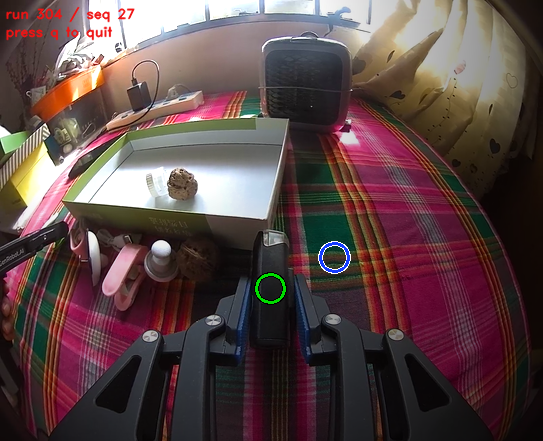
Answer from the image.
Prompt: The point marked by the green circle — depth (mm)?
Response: 102mm.

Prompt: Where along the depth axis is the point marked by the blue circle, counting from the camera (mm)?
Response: 141mm.

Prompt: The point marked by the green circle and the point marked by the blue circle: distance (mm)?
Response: 60mm.

